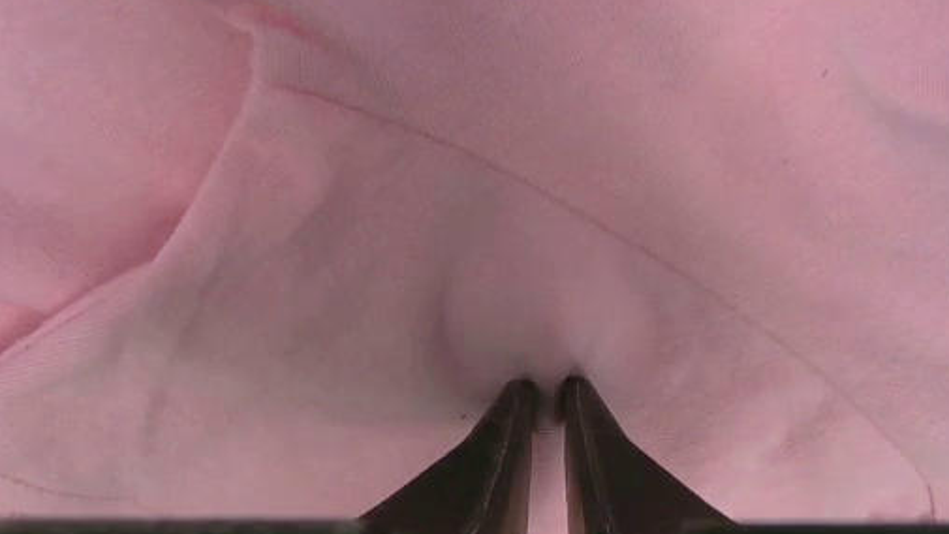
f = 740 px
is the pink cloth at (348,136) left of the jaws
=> Yes.
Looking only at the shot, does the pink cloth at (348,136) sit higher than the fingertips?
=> Yes.
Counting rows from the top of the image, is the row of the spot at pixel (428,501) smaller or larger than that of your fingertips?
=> Larger.
